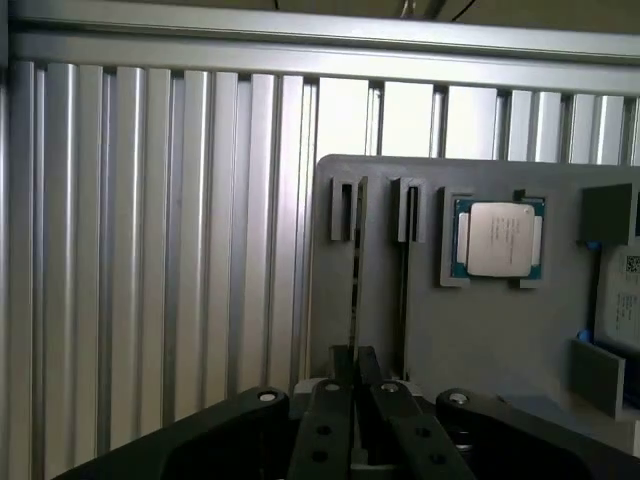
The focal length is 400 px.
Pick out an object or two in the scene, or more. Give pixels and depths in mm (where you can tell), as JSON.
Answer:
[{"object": "processor chip", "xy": [497, 239], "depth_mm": 223}, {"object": "ram", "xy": [355, 262]}, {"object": "grey holder", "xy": [480, 341], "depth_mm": 239}]

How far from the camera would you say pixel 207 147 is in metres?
0.237

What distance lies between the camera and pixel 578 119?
0.243 m

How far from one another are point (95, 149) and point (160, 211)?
2.11 inches

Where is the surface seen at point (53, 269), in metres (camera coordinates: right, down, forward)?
(-0.162, 0.015, 0.237)

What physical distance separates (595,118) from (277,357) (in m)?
0.249

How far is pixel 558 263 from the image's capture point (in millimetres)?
239

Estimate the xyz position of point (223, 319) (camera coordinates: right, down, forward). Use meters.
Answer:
(-0.059, 0.046, 0.242)

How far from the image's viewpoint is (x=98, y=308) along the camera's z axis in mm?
238

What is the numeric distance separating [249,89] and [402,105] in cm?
9.4

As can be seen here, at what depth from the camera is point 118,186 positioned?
0.774 ft

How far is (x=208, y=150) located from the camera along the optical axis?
23.8 cm

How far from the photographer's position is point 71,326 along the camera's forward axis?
239mm

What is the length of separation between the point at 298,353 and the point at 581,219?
0.627 ft

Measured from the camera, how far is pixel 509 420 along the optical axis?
0.090 metres
